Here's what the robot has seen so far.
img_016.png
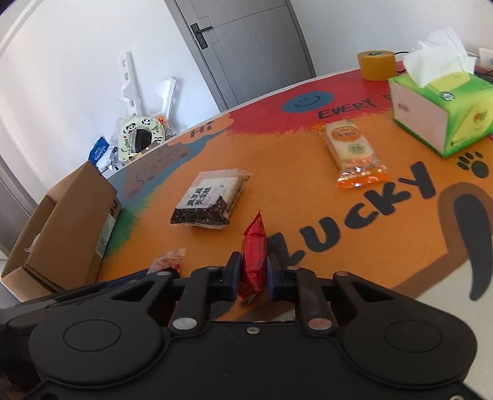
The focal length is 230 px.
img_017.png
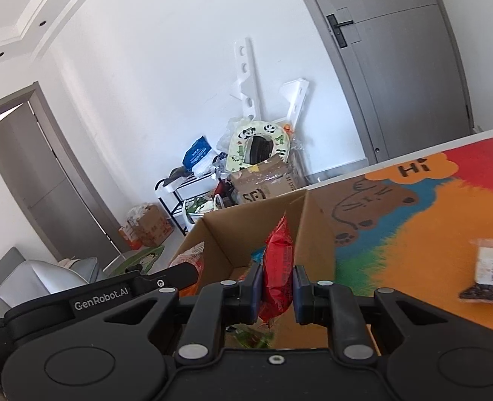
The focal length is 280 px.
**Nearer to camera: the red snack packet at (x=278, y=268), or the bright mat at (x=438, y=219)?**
red snack packet

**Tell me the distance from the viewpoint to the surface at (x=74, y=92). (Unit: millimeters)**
2173

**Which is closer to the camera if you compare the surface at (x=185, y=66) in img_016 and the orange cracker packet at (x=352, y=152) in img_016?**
orange cracker packet at (x=352, y=152) in img_016

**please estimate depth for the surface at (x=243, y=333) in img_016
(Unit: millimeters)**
54

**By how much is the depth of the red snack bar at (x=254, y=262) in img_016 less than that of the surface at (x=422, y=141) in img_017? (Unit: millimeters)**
1528

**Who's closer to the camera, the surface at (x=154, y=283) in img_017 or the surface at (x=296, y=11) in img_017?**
surface at (x=154, y=283) in img_017

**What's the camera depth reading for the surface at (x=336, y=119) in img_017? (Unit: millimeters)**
1765

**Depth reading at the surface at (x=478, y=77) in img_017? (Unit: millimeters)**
1117

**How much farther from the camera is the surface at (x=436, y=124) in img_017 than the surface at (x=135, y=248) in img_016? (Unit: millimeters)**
1308

